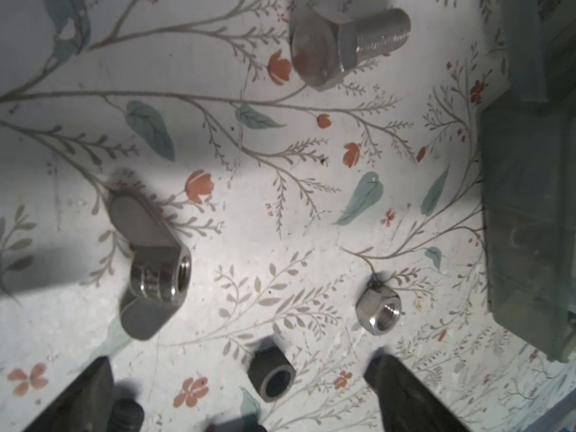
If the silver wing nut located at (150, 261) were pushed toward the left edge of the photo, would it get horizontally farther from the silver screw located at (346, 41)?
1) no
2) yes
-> 2)
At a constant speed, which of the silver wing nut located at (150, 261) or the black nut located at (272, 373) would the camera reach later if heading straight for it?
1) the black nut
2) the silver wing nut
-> 1)
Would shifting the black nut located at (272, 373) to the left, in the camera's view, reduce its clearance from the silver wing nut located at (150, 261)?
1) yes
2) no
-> 1)
